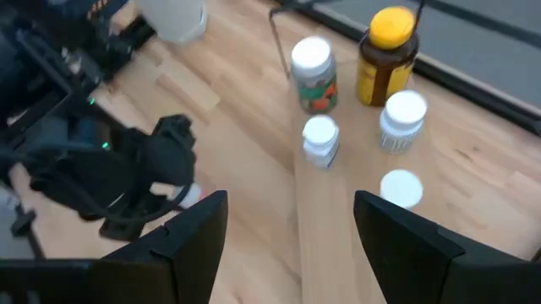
Can you tell how far the spot at (x=283, y=105) is from the camera?
A. 52.2cm B. 29.1cm
A. 52.2cm
How much farther off is the spot at (x=346, y=95) than the spot at (x=324, y=151)?
A. 8.9cm B. 4.1cm
A. 8.9cm
Let me know the depth of the spot at (x=79, y=210).
A. 13.5cm B. 23.4cm
B. 23.4cm
Tell me the distance between the camera and the spot at (x=370, y=219).
A. 16.1cm B. 9.3cm
B. 9.3cm
Where along the depth axis is the spot at (x=485, y=85), counting from the camera?
A. 43.1cm B. 95.5cm C. 64.1cm
A. 43.1cm
Compute the depth of the spot at (x=532, y=216) in camera coordinates.
A. 68.1cm B. 36.3cm
B. 36.3cm
